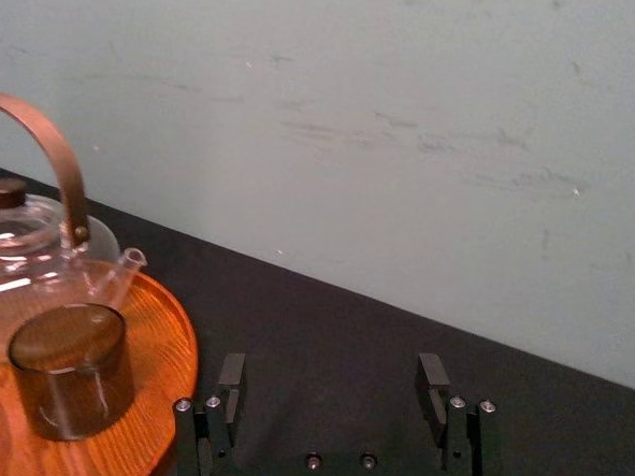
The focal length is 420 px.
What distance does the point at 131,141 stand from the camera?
1.768 ft

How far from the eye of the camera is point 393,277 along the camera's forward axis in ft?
1.464

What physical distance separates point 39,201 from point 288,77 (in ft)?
0.808

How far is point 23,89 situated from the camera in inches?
23.57

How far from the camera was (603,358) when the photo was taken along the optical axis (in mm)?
389

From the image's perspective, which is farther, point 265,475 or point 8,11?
point 8,11

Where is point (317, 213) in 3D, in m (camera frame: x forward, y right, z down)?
(0.456, 0.000, -0.027)

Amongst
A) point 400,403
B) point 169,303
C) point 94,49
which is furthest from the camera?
point 94,49

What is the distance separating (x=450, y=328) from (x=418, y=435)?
0.148m

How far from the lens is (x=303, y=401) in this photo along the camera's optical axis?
323 millimetres

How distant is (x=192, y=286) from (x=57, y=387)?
0.204 metres

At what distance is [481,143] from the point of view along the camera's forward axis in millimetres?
364

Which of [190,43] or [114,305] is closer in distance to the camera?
[114,305]

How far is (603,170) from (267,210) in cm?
32.3

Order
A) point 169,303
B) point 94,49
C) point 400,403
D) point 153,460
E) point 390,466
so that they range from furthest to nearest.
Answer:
point 94,49 → point 169,303 → point 400,403 → point 153,460 → point 390,466

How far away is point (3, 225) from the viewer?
31.0 cm

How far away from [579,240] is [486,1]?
211 millimetres

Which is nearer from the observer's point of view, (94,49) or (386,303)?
(386,303)

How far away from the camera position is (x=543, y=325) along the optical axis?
0.400 meters

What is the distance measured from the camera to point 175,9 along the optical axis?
1.455 ft

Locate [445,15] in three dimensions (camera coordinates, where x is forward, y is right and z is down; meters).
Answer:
(0.340, 0.103, -0.180)

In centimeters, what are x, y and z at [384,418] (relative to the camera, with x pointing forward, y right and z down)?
(31.7, 5.0, 13.6)

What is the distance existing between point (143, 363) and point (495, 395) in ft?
0.950
